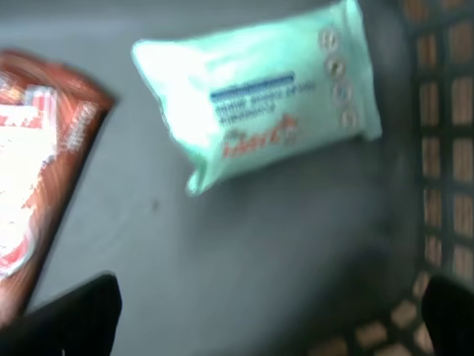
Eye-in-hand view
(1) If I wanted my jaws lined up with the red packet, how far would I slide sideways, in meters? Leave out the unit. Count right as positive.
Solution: -0.104
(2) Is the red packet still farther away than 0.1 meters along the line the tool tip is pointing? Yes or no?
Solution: No.
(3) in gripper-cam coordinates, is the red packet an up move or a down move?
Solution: up
